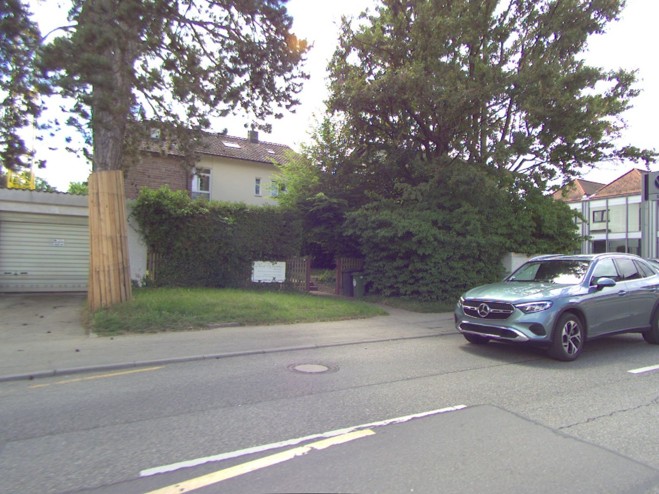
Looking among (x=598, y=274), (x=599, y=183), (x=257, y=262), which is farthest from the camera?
(x=599, y=183)

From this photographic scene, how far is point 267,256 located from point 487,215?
7.61m

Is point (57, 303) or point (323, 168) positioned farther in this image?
point (323, 168)

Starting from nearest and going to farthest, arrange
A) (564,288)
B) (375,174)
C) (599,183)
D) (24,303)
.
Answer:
(564,288)
(24,303)
(375,174)
(599,183)

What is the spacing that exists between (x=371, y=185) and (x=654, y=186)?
41.4ft

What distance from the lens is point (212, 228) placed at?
1370 centimetres

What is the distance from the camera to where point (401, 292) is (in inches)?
495

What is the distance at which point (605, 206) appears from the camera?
39.5m

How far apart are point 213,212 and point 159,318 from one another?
6123mm

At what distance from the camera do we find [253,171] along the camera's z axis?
27.3 m

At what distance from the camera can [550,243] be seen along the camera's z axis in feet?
43.7

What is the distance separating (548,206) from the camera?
510 inches

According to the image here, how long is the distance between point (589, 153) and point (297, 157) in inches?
405

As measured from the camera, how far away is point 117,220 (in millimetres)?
9433

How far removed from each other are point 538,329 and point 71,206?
1321 centimetres

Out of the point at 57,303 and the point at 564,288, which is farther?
the point at 57,303

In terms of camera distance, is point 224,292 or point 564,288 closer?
point 564,288

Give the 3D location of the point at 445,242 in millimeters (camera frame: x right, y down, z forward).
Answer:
(3450, -130, 12291)

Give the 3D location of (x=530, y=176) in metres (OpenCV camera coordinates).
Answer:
(7.12, -2.39, 14.73)

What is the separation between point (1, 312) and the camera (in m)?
8.72

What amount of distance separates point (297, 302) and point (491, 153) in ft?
21.4

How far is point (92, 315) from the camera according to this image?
826 cm

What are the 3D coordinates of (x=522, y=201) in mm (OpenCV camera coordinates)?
(5910, -1360, 12739)
